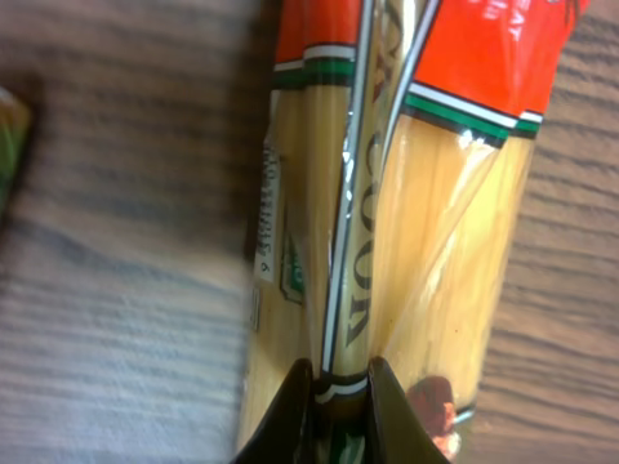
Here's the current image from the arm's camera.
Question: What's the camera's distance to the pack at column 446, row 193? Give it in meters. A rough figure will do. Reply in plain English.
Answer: The distance between the lens and the pack at column 446, row 193 is 0.10 metres.

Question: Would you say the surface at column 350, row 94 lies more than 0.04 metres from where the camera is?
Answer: Yes

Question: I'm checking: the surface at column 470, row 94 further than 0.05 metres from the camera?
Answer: Yes

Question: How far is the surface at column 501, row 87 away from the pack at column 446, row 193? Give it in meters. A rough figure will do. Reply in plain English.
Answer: Measured point to point, the surface at column 501, row 87 and the pack at column 446, row 193 are 0.03 metres apart.

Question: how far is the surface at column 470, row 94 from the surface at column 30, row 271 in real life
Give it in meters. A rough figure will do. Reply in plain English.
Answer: The vector from the surface at column 30, row 271 to the surface at column 470, row 94 has a length of 0.12 metres.

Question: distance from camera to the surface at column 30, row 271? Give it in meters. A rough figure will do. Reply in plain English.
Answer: From the lens, the surface at column 30, row 271 is about 0.11 metres away.

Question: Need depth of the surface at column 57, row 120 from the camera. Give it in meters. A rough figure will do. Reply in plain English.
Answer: Seen from the camera, the surface at column 57, row 120 lies at a depth of 0.11 metres.

